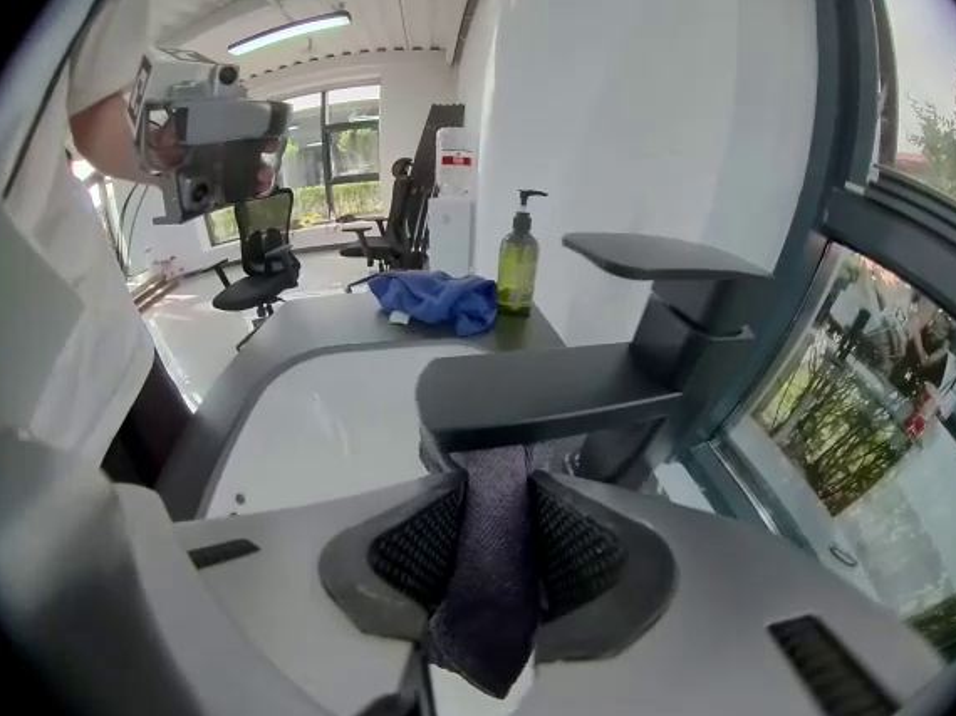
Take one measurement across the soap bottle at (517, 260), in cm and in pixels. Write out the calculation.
True span ≈ 18.6 cm
Edge pixels: (511, 314), (527, 189)
Apparent span = √((527 - 511)² + (314 - 189)²) = 126 px
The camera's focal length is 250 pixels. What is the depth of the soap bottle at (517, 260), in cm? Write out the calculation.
Distance = focal length · true span / apparent span = 250 · 18.6 / 126 = 36.9 cm
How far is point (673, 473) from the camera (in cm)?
50.8
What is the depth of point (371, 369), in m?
0.29
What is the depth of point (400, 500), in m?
0.07
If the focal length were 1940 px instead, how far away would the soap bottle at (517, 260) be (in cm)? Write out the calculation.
Distance = focal length · true span / apparent span = 1940 · 18.6 / 126 = 286.4 cm
